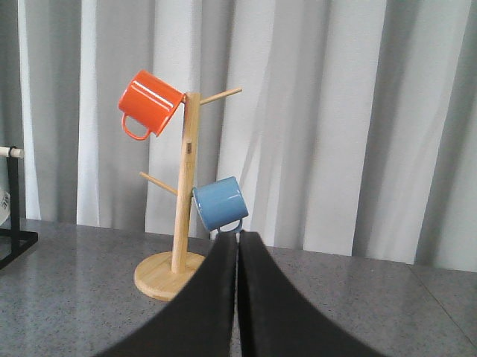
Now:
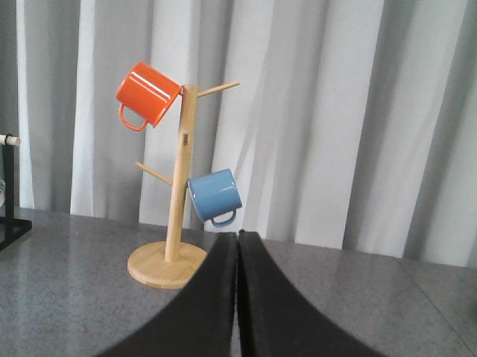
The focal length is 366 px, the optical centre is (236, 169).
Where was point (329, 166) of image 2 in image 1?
[336, 171]
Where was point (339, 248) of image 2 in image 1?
[349, 255]
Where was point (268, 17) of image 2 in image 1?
[271, 22]
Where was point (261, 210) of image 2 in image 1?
[268, 217]
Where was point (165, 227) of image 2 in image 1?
[171, 236]
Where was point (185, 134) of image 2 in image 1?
[189, 143]
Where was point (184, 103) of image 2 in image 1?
[187, 111]
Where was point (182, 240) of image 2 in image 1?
[188, 250]
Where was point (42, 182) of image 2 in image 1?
[47, 193]
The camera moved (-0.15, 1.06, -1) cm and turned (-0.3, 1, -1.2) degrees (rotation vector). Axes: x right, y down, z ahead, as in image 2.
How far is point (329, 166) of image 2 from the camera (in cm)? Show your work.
Same point in image 1: (336, 171)
Lens distortion: small
With the camera's turn undone = (336, 171) rotated by (0.3, -1, 1.2) degrees = (329, 171)
Disparity in y = 171 - 166 = 5 px, too small to triangulate
Estimated depth ≈ 68.8 cm
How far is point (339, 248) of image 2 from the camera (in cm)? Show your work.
Same point in image 1: (349, 255)
Lens distortion: small
With the camera's turn undone = (349, 255) rotated by (0.3, -1, 1.2) degrees = (340, 255)
Disparity in y = 255 - 248 = 7 px, too small to triangulate
Estimated depth ≈ 73.5 cm
